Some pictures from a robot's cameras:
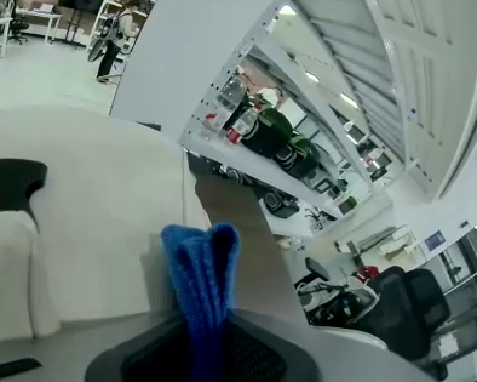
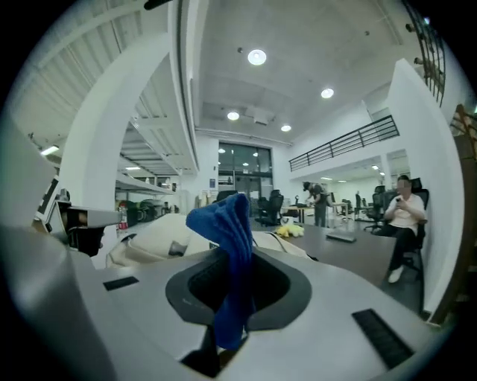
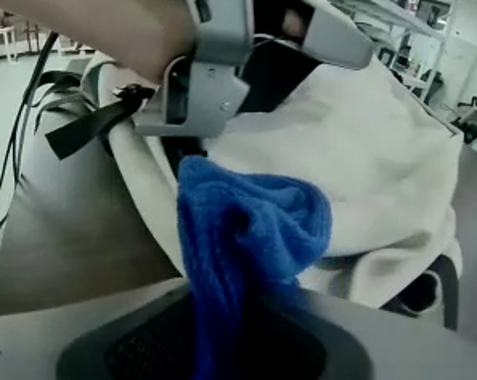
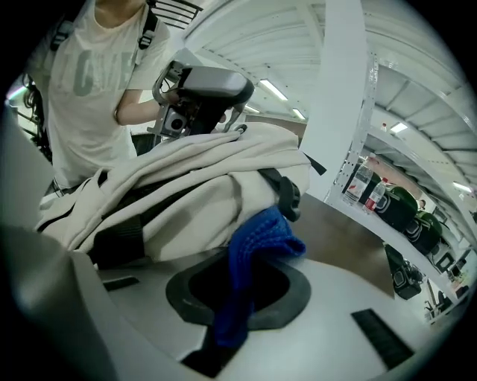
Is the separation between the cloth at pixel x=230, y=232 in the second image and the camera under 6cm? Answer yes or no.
No.

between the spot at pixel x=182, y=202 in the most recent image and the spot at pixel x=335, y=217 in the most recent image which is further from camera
spot at pixel x=335, y=217 in the most recent image

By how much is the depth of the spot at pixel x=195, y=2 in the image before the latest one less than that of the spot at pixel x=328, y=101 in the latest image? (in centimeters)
24.5

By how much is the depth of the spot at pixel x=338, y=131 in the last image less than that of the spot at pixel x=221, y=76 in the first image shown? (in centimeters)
16.0

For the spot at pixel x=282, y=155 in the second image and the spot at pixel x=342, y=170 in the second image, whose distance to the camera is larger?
spot at pixel x=282, y=155 in the second image

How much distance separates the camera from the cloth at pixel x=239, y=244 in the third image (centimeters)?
9.4

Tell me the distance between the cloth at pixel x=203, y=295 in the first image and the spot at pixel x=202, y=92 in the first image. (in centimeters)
51.0

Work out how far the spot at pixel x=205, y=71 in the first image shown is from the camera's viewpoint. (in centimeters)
43.0

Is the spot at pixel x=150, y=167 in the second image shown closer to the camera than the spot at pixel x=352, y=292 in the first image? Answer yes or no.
No.

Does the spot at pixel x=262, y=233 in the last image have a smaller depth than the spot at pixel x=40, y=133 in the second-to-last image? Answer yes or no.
Yes.

